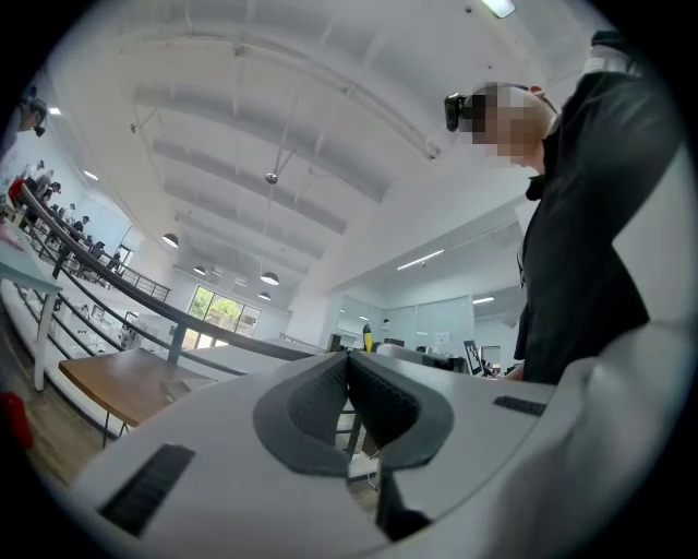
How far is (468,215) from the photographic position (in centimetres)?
113.8

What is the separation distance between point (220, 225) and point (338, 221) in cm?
374.9

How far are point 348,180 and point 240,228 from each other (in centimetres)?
369.4

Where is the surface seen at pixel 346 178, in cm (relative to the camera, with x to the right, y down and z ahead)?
(-2.4, -161.5, 251.8)

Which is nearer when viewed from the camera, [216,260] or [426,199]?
[426,199]

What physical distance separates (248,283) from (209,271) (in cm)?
168.9

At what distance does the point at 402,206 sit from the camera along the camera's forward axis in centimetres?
210.2

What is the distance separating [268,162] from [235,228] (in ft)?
9.047

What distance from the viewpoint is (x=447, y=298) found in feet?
9.940

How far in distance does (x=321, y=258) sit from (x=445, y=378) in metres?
5.066

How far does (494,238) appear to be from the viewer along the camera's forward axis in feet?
7.864

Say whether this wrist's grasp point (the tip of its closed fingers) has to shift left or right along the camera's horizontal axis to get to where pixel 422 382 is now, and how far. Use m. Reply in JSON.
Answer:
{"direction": "right", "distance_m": 0.026}

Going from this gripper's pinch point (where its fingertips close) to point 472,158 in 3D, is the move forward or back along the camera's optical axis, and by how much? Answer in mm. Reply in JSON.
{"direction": "forward", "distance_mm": 1085}

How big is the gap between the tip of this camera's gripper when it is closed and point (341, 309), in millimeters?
4206

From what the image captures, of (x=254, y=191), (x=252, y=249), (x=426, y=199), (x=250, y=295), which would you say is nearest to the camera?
(x=426, y=199)

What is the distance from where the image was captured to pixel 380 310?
15.403ft

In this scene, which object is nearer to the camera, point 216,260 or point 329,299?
point 329,299

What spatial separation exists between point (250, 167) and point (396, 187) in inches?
112.80

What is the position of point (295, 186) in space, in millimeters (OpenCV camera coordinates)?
(-1089, -1839, 3073)

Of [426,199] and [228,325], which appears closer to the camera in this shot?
[426,199]

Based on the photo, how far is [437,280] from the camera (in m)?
3.330

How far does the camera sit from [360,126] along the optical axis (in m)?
1.747

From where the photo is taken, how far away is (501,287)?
217.6 centimetres

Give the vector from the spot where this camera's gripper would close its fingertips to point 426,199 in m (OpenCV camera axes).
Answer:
(0.907, -0.930, 1.585)

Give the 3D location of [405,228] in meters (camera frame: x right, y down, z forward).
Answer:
(0.697, -0.563, 1.895)

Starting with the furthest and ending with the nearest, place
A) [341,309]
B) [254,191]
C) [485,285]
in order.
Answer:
[341,309] > [254,191] > [485,285]

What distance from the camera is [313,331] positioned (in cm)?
395.5
